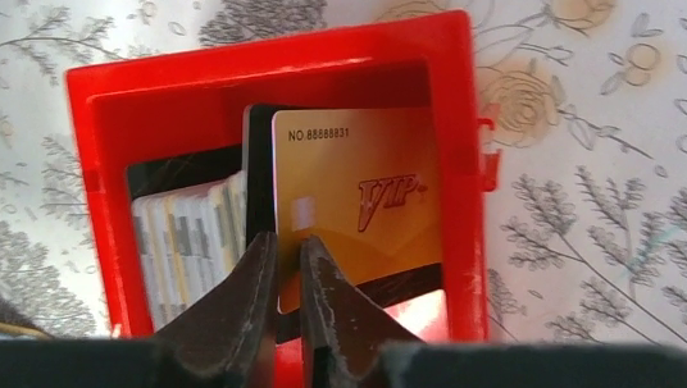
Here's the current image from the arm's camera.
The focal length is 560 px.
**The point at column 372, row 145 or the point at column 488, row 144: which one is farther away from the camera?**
point at column 488, row 144

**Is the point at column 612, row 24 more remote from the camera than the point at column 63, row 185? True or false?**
False.

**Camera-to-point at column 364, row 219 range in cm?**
15.8

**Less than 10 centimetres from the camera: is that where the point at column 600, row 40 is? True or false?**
False.

